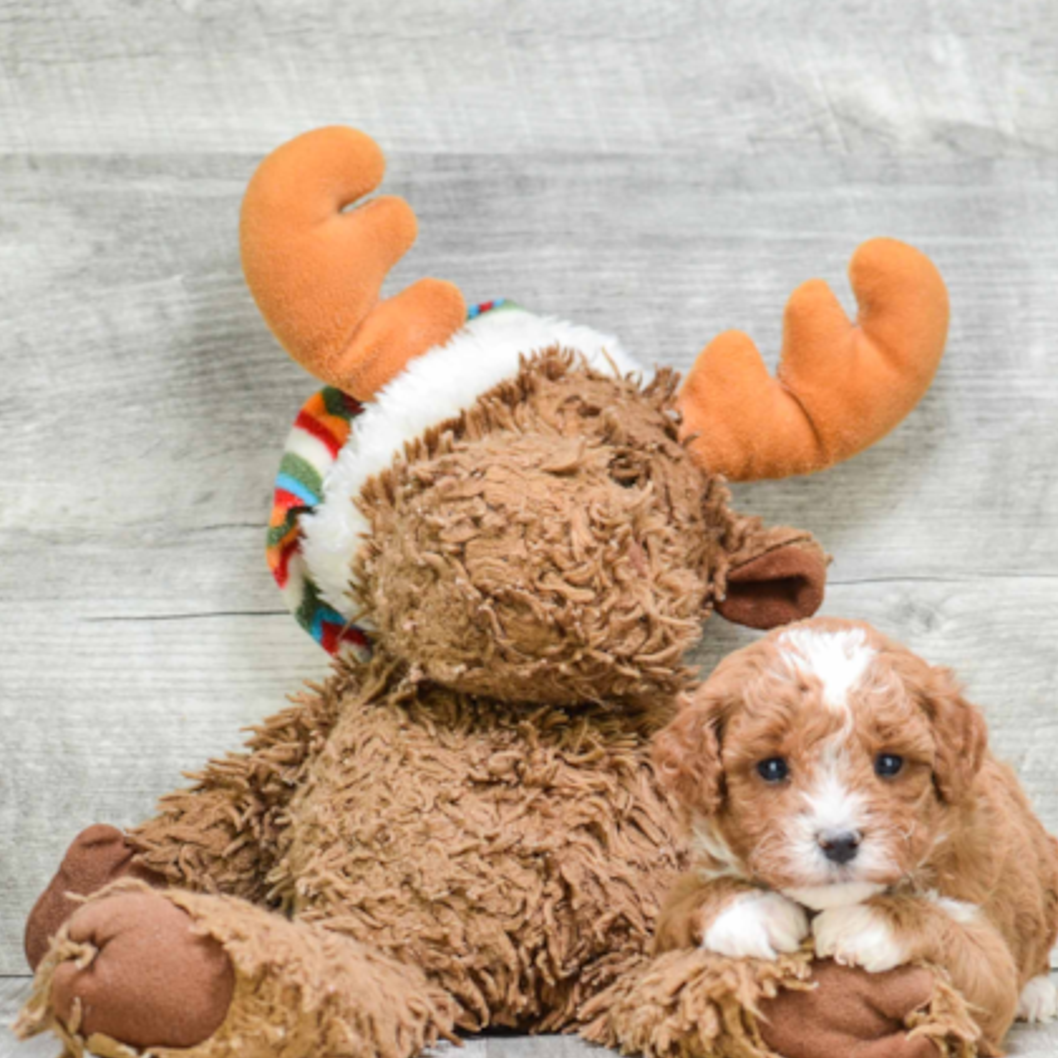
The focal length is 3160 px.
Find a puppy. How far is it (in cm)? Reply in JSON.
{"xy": [860, 822], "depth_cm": 108.9}
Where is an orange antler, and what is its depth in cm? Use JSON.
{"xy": [338, 263], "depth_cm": 120.6}
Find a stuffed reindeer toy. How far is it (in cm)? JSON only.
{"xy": [484, 688], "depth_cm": 119.8}
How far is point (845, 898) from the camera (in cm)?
111.4
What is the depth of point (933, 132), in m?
1.326
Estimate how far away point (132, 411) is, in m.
1.301
